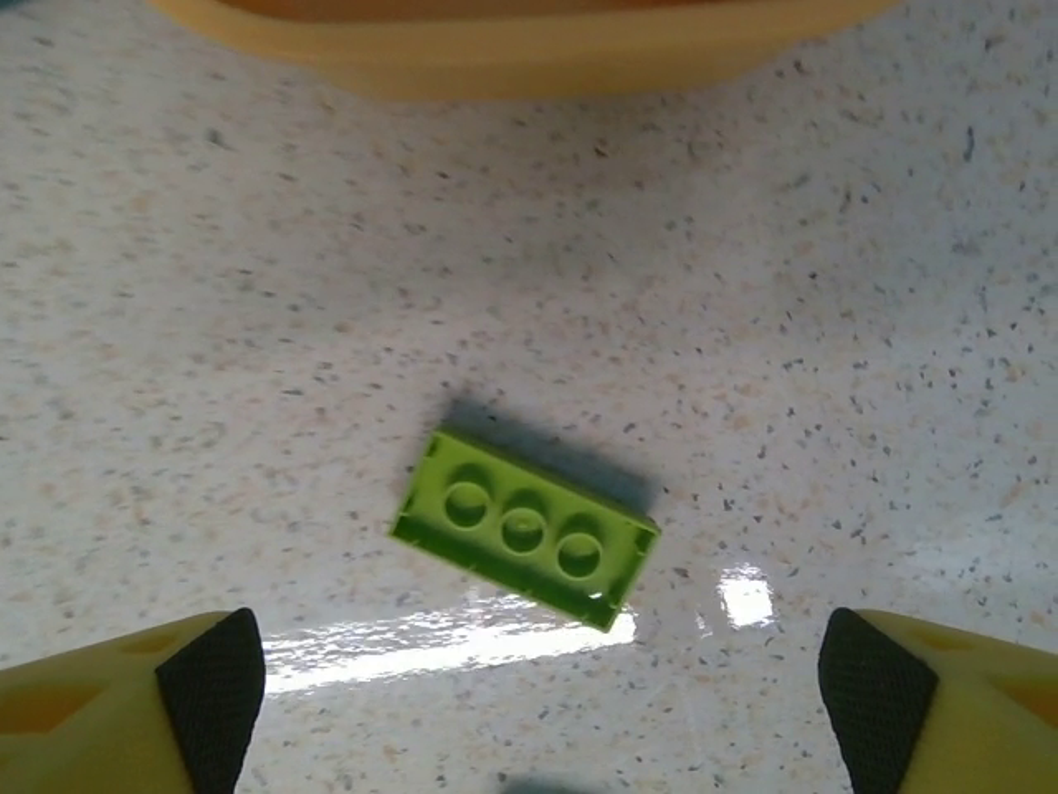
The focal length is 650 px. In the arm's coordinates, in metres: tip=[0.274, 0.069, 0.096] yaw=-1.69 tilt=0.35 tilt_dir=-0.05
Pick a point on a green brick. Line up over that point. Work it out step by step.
Green brick: pixel (564, 546)
Spot straight below the gripper: (546, 506)
Offset right in the image ≈ 0.004 m
Offset up in the image ≈ -0.012 m
Image right, in the arm's axes = (cos(yaw), sin(yaw)) = (cos(-1.69), sin(-1.69)) = (-0.119, -0.993)
Image up, in the arm's axes = (-sin(yaw), cos(yaw)) = (0.993, -0.119)
Move = offset right · image right + offset up · image up = 0.004 · (-0.119, -0.993) + (-0.012) · (0.993, -0.119) = (-0.012, -0.003) m
Goal = tip + move = (0.274, 0.069) + (-0.012, -0.003) = (0.262, 0.066) m
Distance to move = √((-0.012)² + (-0.003)²) = 0.012 m
Lined up before moving (within 0.02 m)? 0.012 < 0.02, so yes
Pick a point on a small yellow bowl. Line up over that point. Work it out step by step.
Small yellow bowl: pixel (376, 48)
Spot straight below the gripper: (546, 506)
Offset right in the image ≈ -0.025 m
Offset up in the image ≈ 0.089 m
Image right, in the arm's axes = (cos(yaw), sin(yaw)) = (cos(-1.69), sin(-1.69)) = (-0.119, -0.993)
Image up, in the arm's axes = (-sin(yaw), cos(yaw)) = (0.993, -0.119)
Move = offset right · image right + offset up · image up = -0.025 · (-0.119, -0.993) + 0.089 · (0.993, -0.119) = (0.091, 0.014) m
Goal = tip + move = (0.274, 0.069) + (0.091, 0.014) = (0.365, 0.083) m
Distance to move = √(0.091² + 0.014²) = 0.092 m
Lined up before moving (within 0.02 m)? 0.092 ≥ 0.02, so no
